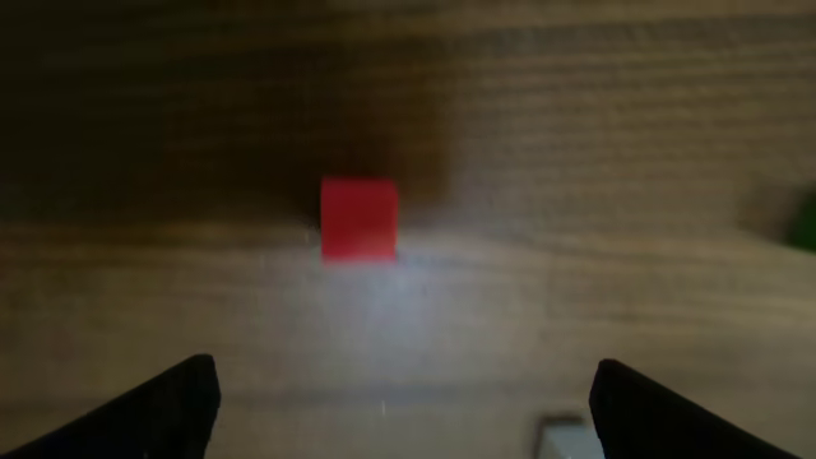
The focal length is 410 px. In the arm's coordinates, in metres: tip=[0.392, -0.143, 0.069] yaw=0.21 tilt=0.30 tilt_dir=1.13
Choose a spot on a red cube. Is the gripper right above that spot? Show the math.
Red cube: at (358, 199)
Where the gripper would land: (369, 269)
Error right in the image ≈ -0.007 m
Error up in the image ≈ 0.035 m
Image right, in the arm's axes = (cos(yaw), sin(yaw)) = (cos(0.21), sin(0.21)) = (0.978, 0.208)
Image up, in the arm's axes = (-sin(yaw), cos(yaw)) = (-0.208, 0.978)
Move = error right · image right + error up · image up = -0.007 · (0.978, 0.208) + 0.035 · (-0.208, 0.978) = (-0.014, 0.033) m
Target = tip + move = (0.392, -0.143) + (-0.014, 0.033) = (0.378, -0.110) m
Length of the move = √((-0.014)² + 0.033²) = 0.036 m
Lined up (within 0.02 m)? 0.036 ≥ 0.02, so no
